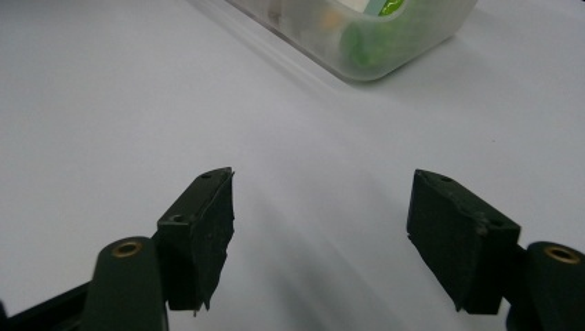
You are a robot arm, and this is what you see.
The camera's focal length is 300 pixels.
Q: Tell me how far into the scene pixel <294, 170> sits, measured from the camera.
A: roughly 16.2 cm
Q: Give me the range from the camera to the tray at <385, 42>. Not visible? Then just say "n/a".
A: roughly 17.3 cm
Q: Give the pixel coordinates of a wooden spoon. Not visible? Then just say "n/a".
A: n/a
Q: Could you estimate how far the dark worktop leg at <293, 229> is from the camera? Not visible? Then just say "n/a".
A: n/a
